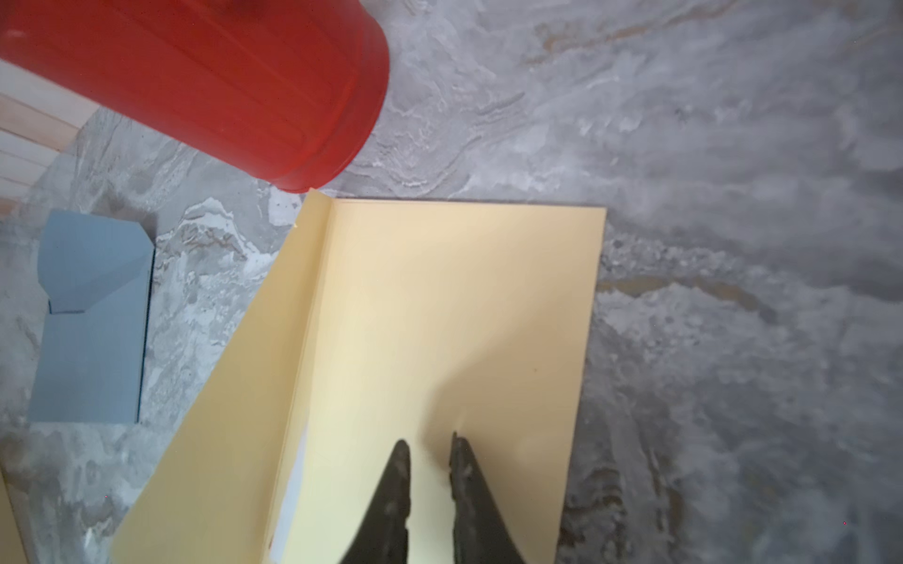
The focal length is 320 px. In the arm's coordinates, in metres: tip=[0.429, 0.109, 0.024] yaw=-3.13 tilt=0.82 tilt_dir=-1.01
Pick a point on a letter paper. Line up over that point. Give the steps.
Letter paper: at (294, 488)
Where the gripper would land: (453, 447)
Gap right in the picture ~ -0.070 m
Gap up in the picture ~ -0.022 m
Picture right, in the arm's axes = (cos(yaw), sin(yaw)) = (cos(-3.13), sin(-3.13)) = (-1.000, -0.012)
Picture up, in the arm's axes = (-sin(yaw), cos(yaw)) = (0.012, -1.000)
Move = gap right * picture right + gap up * picture up = -0.070 * (-1.000, -0.012) + (-0.022) * (0.012, -1.000) = (0.070, 0.023) m
New position = tip + move = (0.429, 0.109) + (0.070, 0.023) = (0.499, 0.132) m
Length of the move = sqrt(0.070**2 + 0.023**2) = 0.074 m
Lined up before the move (within 0.02 m)? 0.074 >= 0.02, so no
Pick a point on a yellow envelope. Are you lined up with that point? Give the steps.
Yellow envelope: at (463, 302)
Where the gripper would land: (453, 447)
Gap right in the picture ~ 0.006 m
Gap up in the picture ~ 0.045 m
Picture right, in the arm's axes = (cos(yaw), sin(yaw)) = (cos(-3.13), sin(-3.13)) = (-1.000, -0.012)
Picture up, in the arm's axes = (-sin(yaw), cos(yaw)) = (0.012, -1.000)
Move = gap right * picture right + gap up * picture up = 0.006 * (-1.000, -0.012) + 0.045 * (0.012, -1.000) = (-0.005, -0.045) m
New position = tip + move = (0.429, 0.109) + (-0.005, -0.045) = (0.424, 0.064) m
Length of the move = sqrt((-0.005)**2 + (-0.045)**2) = 0.045 m
Lined up (within 0.02 m)? 0.045 >= 0.02, so no
